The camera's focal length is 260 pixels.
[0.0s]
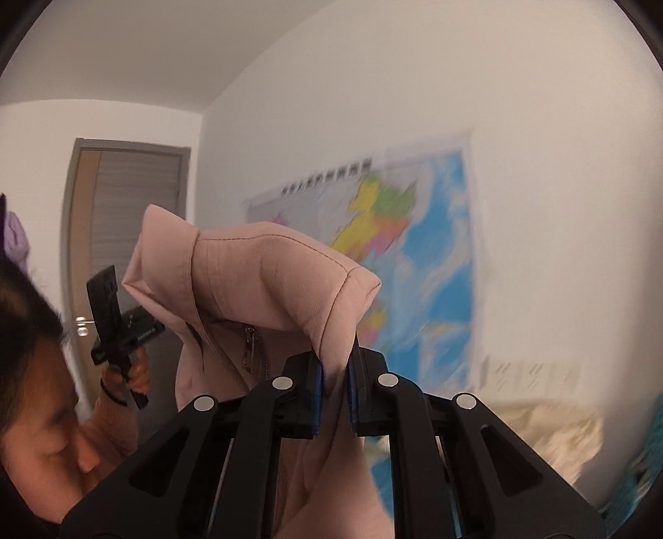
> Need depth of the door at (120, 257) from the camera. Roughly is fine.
128 cm
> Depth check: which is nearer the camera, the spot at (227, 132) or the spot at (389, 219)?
the spot at (389, 219)
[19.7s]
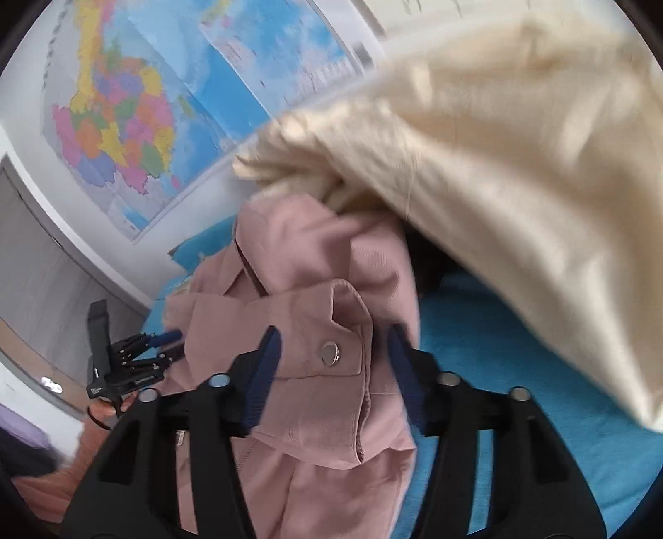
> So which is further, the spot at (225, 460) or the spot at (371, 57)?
the spot at (371, 57)
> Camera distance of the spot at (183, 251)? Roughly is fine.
66 cm
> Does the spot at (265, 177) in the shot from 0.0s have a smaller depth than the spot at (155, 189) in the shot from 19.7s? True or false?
false
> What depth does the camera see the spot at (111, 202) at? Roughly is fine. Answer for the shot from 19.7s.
60 cm
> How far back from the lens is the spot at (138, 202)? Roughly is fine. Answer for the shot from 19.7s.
56 cm
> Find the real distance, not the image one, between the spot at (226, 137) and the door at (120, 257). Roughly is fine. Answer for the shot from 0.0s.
103 cm
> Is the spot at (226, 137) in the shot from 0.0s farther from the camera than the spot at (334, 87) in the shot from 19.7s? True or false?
true
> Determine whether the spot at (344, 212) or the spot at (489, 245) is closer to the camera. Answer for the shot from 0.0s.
the spot at (489, 245)
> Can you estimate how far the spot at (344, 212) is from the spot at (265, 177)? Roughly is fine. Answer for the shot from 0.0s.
46 cm
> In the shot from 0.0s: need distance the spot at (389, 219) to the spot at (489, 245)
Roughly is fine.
27 cm
